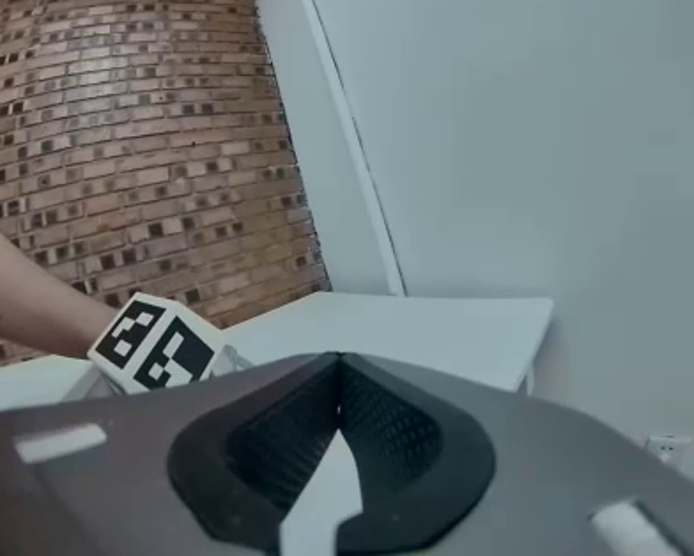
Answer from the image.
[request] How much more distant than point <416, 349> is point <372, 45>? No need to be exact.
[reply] 8 centimeters.
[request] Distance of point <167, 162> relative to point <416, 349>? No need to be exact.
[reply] 92 centimeters.
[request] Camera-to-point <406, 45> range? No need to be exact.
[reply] 45 centimeters.
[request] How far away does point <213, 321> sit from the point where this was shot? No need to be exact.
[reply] 86 centimeters.
